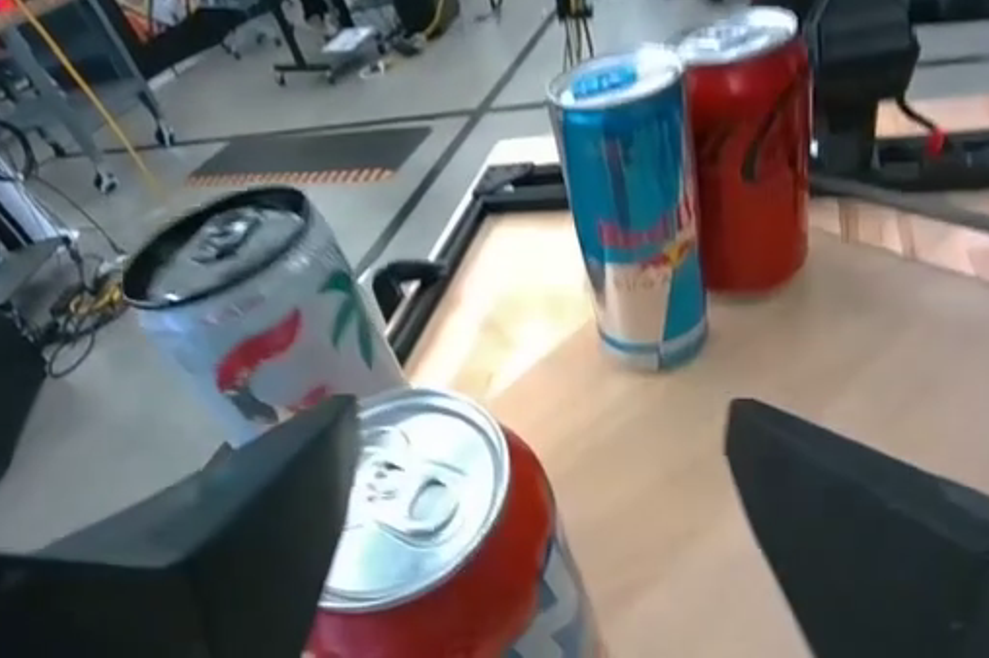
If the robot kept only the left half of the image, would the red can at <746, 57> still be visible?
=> No.
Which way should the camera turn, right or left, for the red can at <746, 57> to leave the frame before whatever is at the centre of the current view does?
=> Left.
